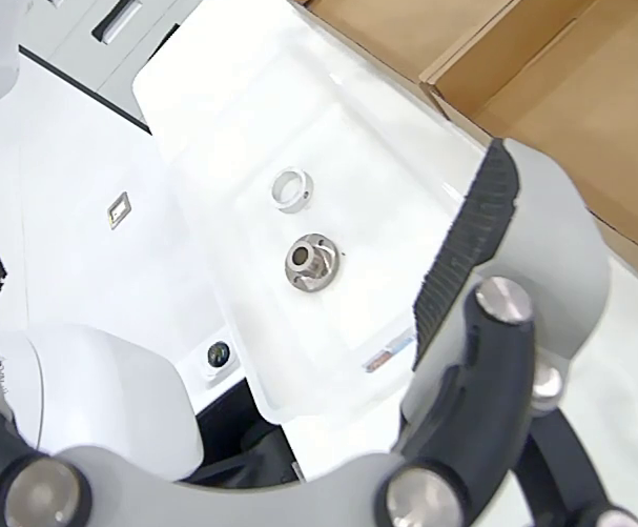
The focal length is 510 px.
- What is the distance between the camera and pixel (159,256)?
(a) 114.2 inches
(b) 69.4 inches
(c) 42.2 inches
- b
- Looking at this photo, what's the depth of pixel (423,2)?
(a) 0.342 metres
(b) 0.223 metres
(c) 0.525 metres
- c
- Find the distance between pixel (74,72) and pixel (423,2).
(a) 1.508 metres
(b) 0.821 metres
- b
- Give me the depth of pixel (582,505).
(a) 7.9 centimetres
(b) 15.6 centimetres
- a
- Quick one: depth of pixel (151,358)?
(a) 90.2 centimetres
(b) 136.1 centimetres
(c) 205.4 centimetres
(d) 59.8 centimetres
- d
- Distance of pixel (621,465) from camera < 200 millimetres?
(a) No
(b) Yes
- a
